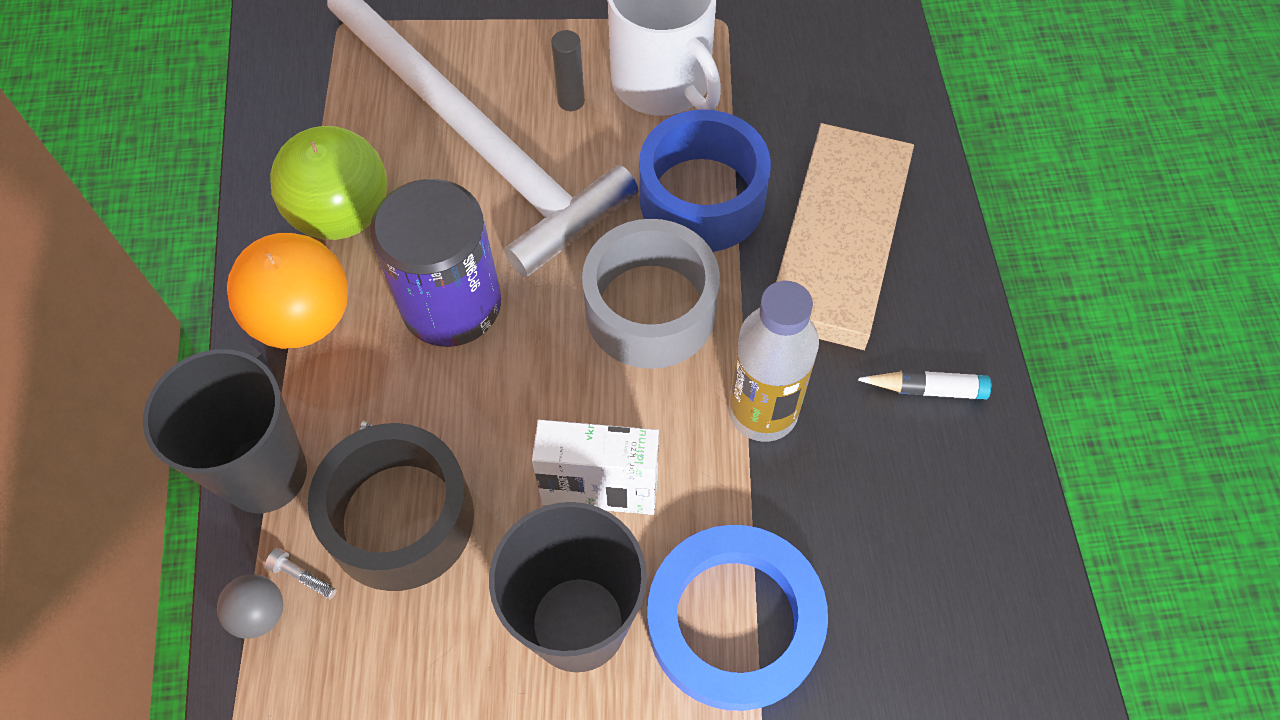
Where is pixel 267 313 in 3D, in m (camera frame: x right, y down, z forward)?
(-0.250, -0.031, 0.771)

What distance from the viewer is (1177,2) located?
1.79 metres

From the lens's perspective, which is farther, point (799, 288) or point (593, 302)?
point (593, 302)

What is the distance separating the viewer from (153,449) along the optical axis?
26.72 inches

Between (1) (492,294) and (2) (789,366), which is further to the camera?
(1) (492,294)

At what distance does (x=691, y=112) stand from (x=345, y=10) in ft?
1.01

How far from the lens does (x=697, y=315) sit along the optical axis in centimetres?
78.5

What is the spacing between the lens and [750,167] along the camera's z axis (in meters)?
0.87

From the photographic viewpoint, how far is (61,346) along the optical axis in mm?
1188

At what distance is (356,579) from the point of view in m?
0.75

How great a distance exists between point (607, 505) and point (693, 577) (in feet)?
0.24

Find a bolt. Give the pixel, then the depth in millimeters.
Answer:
(297,572), 743 millimeters

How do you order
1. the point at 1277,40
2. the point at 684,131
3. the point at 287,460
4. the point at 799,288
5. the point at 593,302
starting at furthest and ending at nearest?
the point at 1277,40
the point at 684,131
the point at 593,302
the point at 287,460
the point at 799,288

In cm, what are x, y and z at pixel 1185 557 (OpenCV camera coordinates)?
(66.1, 23.9, 139.1)

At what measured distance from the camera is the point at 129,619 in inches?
50.67

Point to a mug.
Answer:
[663,56]

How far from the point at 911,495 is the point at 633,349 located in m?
0.21

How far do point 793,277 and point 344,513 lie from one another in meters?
0.35

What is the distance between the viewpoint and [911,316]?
2.754ft
